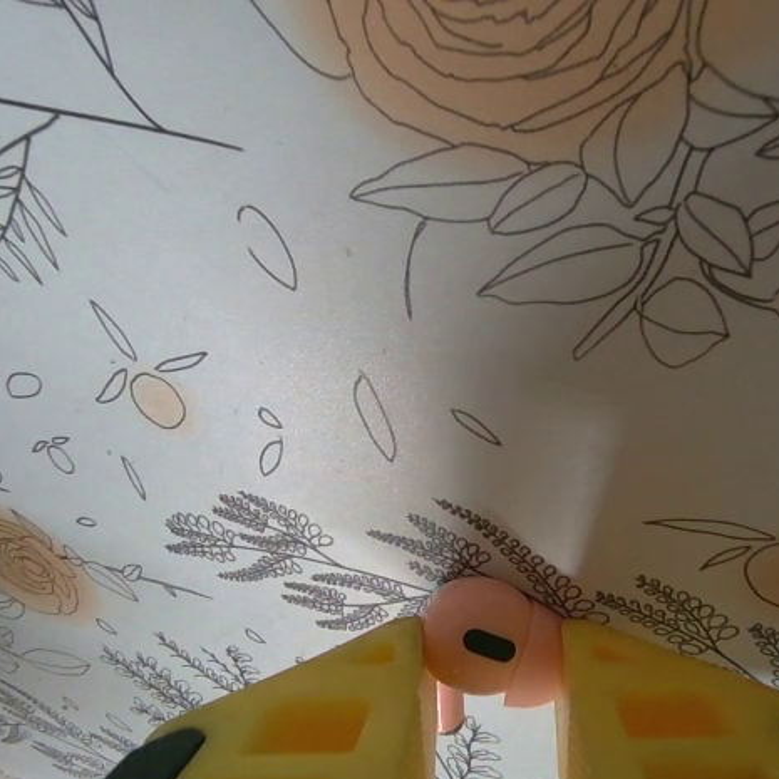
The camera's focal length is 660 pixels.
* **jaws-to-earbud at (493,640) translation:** 0 mm to the left, then 5 mm up, then 3 mm back
